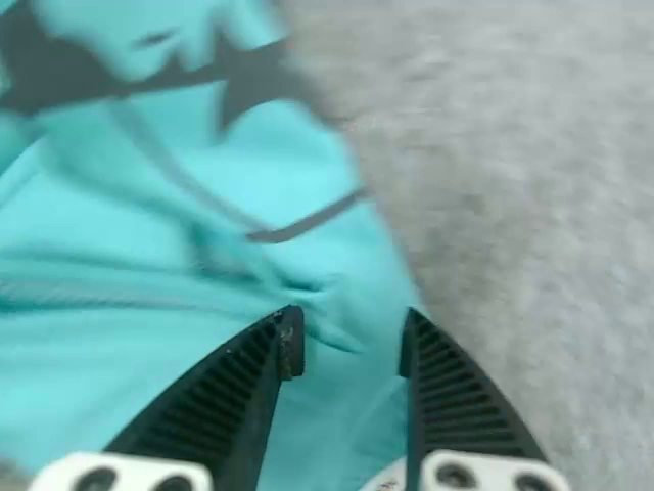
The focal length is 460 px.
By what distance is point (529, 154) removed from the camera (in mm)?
188

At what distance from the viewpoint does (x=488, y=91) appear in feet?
0.583

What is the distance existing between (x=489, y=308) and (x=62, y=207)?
157 mm

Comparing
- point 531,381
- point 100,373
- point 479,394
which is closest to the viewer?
point 479,394

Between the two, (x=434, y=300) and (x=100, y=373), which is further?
(x=434, y=300)

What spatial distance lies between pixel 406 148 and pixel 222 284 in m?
0.083

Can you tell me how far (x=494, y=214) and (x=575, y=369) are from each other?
0.086m

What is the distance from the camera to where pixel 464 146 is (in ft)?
0.581

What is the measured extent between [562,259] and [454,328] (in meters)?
0.060

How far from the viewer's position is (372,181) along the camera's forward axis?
166 mm

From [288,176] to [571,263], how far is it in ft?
0.458

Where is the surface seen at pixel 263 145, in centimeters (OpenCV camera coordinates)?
(-1.7, -2.7, 13.2)

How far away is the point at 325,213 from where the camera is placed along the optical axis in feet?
0.445

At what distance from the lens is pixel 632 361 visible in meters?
0.222

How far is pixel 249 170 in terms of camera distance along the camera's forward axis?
132 mm

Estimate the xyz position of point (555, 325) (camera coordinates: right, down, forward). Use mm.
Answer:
(101, 37, 203)

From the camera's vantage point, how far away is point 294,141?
0.133 meters

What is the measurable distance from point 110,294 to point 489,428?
10.1 centimetres

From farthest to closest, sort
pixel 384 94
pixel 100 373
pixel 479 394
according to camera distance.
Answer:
pixel 384 94, pixel 100 373, pixel 479 394

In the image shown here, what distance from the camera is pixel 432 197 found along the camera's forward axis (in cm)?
17.5

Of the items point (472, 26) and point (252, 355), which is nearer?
point (252, 355)

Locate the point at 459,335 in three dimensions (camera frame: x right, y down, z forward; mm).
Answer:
(55, 38, 186)

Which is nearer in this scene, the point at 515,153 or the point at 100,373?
the point at 100,373
